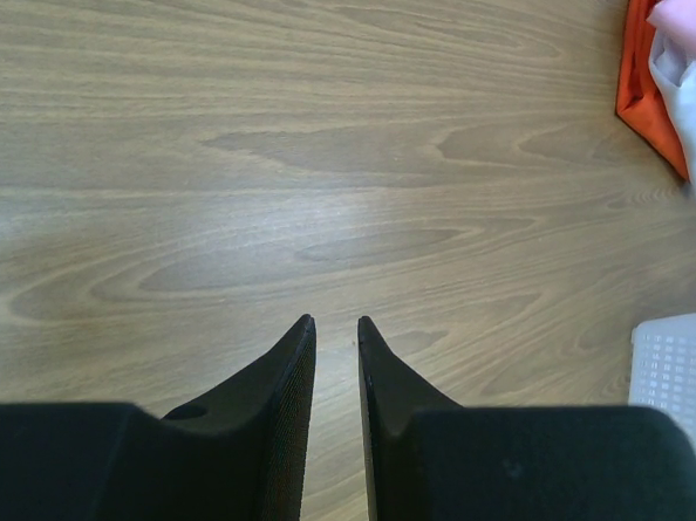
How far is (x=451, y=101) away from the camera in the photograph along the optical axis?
382 mm

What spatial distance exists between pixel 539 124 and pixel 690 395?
322mm

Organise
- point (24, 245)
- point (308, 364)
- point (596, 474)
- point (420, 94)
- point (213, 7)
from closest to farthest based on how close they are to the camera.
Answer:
point (596, 474), point (308, 364), point (24, 245), point (213, 7), point (420, 94)

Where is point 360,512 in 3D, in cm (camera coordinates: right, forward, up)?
(0.9, 32.6, -18.2)

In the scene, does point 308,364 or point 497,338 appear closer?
point 308,364

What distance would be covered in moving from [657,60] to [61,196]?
1.955 ft

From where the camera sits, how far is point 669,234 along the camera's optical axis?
616mm

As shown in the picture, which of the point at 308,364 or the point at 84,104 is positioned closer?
the point at 308,364

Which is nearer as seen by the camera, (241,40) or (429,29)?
(241,40)

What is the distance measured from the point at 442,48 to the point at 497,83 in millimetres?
72

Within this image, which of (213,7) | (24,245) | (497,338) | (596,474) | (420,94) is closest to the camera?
(596,474)

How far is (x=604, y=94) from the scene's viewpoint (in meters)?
0.521

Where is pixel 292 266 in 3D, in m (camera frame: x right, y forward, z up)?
(-0.036, 0.299, -0.004)

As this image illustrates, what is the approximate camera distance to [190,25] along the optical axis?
0.264 metres

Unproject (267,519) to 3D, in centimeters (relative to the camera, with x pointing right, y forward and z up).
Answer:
(-1.2, 6.9, -4.0)

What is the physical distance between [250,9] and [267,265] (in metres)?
0.158

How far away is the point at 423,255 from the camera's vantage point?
363 millimetres

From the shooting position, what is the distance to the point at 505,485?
30mm

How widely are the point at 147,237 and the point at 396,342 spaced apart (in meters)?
0.190

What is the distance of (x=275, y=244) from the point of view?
0.959ft

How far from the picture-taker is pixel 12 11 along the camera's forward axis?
219 mm

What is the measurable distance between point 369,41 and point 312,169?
11.0cm

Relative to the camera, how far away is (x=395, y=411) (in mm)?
74
